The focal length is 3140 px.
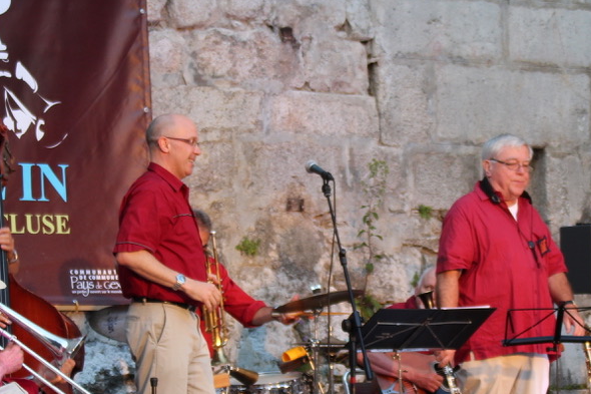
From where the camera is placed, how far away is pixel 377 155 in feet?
58.4

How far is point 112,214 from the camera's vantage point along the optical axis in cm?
1654

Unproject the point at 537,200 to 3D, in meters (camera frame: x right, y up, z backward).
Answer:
(1.43, -0.02, -18.52)

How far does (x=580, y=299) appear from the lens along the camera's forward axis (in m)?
18.4

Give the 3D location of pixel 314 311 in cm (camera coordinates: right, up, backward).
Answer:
(9, -55, -1504)

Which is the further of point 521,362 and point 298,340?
point 298,340

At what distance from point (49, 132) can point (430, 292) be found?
2278 millimetres

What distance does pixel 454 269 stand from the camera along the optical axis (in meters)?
14.6

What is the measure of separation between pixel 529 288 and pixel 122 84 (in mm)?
2969

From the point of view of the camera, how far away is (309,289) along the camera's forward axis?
1727cm

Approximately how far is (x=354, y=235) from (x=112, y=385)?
2069 millimetres

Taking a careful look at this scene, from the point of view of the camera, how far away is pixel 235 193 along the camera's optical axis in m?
17.1

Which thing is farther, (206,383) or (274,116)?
(274,116)

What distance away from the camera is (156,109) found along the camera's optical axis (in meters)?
16.8

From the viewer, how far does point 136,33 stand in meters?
16.8

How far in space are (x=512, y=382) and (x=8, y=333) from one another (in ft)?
10.7

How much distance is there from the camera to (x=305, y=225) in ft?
57.1

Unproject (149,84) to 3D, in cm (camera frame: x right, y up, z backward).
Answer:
(-78, 60, -1676)

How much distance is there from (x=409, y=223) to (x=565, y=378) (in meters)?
1.31

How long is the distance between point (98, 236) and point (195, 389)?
3020 millimetres

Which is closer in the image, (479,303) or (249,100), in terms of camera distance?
(479,303)
